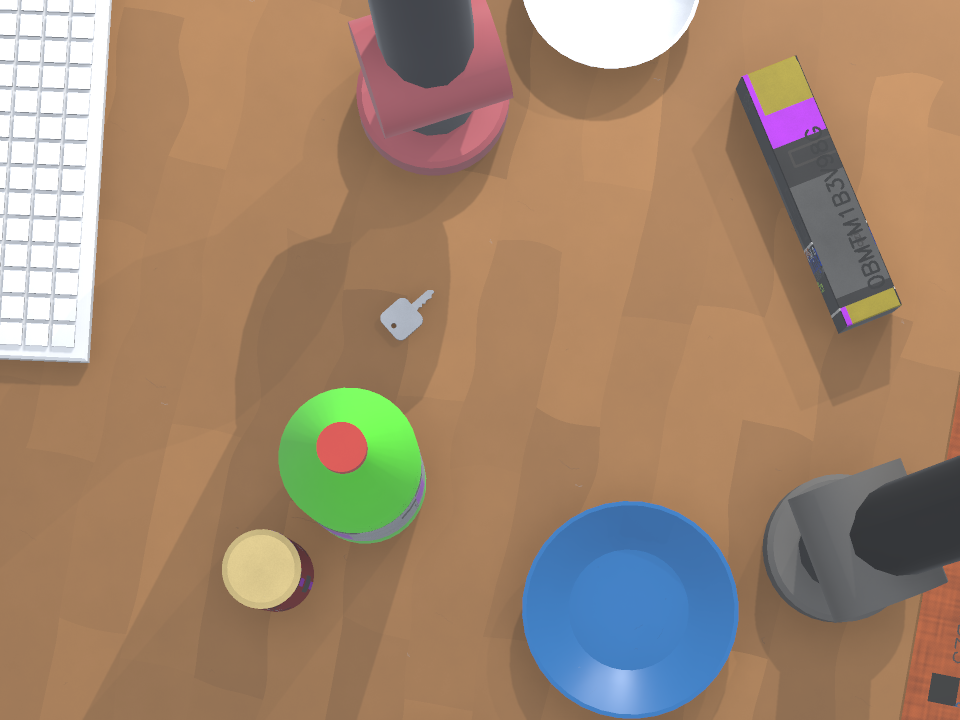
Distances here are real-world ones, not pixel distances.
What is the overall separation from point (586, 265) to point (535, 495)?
0.172 m

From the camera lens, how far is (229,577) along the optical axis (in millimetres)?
1598

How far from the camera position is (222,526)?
5.694 feet

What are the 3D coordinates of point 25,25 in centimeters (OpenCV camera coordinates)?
(-33.3, -24.5, 176.2)

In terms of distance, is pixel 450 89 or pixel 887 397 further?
pixel 887 397

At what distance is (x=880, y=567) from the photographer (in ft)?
5.052

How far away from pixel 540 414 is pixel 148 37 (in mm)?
403

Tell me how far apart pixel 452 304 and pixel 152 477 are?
251mm

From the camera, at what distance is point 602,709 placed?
1697 millimetres

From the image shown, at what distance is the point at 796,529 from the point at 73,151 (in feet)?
1.932

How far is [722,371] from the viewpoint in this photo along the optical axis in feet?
5.739

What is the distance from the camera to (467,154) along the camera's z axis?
5.687 feet

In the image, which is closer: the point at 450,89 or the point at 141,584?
the point at 450,89

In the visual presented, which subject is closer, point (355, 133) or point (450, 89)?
point (450, 89)

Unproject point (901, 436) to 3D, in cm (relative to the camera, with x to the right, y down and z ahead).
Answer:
(30.6, 5.5, 174.4)

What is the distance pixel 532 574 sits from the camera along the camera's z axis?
5.604ft

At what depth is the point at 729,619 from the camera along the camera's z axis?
5.599ft
